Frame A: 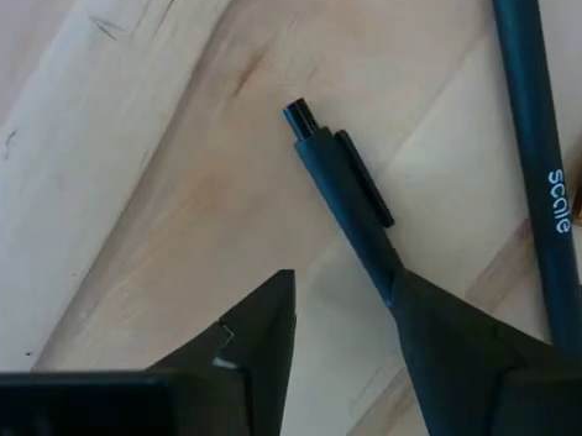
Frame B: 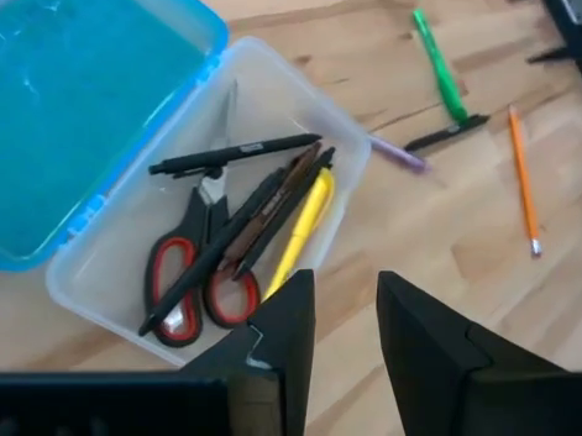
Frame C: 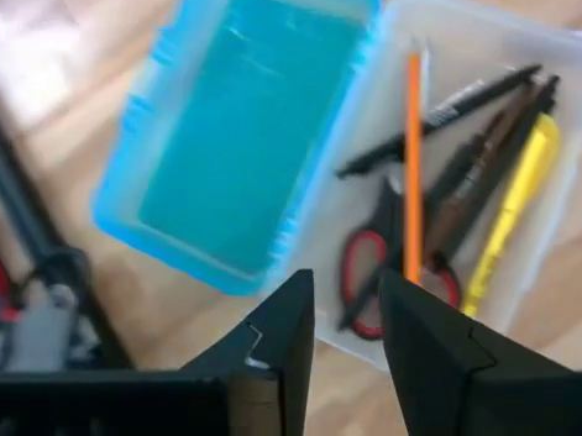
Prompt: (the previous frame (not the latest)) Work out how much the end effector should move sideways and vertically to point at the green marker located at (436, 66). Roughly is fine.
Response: 13 cm to the right, then 6 cm up.

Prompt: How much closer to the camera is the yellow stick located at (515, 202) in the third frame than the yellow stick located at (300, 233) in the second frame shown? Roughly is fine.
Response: 6 cm.

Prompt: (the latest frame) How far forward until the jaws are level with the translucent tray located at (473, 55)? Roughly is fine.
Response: 19 cm.

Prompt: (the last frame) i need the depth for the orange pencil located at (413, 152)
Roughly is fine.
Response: 26 cm.

